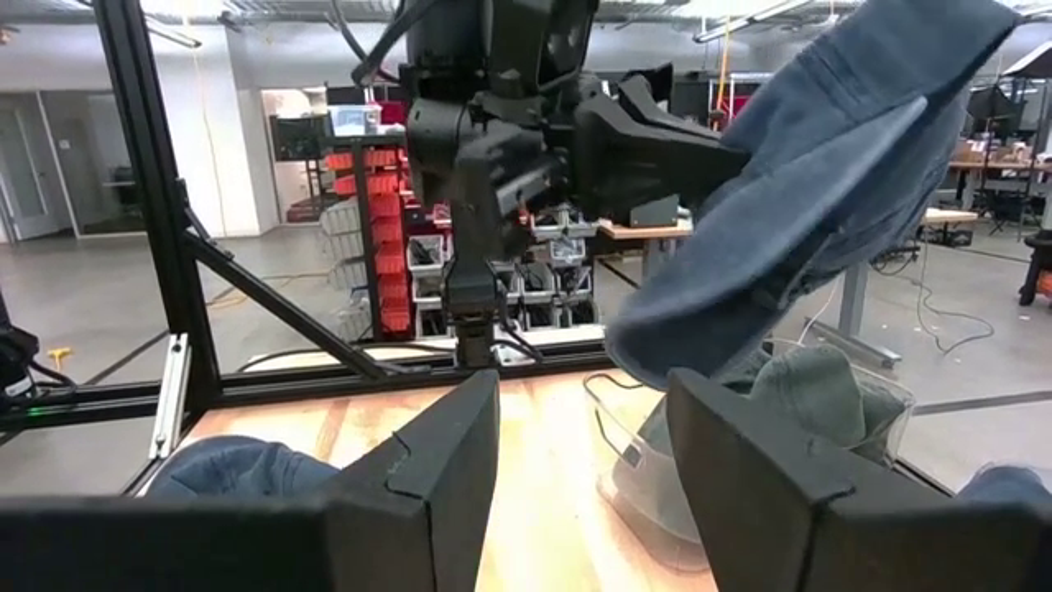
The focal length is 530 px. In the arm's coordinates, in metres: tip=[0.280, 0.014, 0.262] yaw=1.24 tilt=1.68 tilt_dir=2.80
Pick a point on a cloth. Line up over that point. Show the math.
Cloth: at (845, 129)
Where the gripper would land: below the picture
Gap right in the picture: about 0.115 m
Gap up in the picture: about 0.111 m
Picture right, in the arm's axes = (cos(yaw), sin(yaw)) = (cos(1.24), sin(1.24)) = (0.325, 0.946)
Picture up, in the arm's axes = (-sin(yaw), cos(yaw)) = (-0.946, 0.325)
Move = gap right * picture right + gap up * picture up = 0.115 * (0.325, 0.946) + 0.111 * (-0.946, 0.325) = (-0.068, 0.145) m
Target = tip + move = (0.280, 0.014) + (-0.068, 0.145) = (0.212, 0.159) m
Length of the move = sqrt((-0.068)^2 + 0.145^2) = 0.160 m
Lined up already (within 0.02 m)? 0.160 >= 0.02, so no
